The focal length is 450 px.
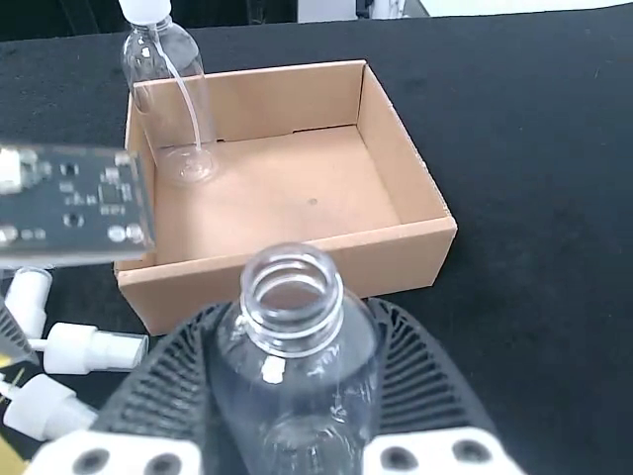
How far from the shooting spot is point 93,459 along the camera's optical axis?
0.247ft

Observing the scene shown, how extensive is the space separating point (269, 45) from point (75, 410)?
0.949 feet

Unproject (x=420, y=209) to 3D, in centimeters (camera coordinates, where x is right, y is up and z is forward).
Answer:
(5.6, 1.2, 23.0)

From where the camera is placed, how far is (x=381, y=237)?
19.6 cm

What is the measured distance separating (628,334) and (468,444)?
0.642 ft

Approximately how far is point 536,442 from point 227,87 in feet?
0.804

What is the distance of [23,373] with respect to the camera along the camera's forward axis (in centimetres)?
21.2

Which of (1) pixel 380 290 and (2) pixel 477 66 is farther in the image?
(2) pixel 477 66

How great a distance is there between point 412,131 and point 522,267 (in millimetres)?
117

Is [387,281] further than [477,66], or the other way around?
[477,66]

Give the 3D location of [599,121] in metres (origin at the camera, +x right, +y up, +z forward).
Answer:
(0.200, 0.077, 0.312)

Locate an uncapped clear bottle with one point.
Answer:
(291, 298)

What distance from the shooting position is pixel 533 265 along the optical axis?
246mm

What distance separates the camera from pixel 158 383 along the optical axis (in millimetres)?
94

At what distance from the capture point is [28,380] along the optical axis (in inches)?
8.19

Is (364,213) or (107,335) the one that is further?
(364,213)

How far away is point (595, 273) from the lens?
243mm

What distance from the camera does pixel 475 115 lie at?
0.315 m
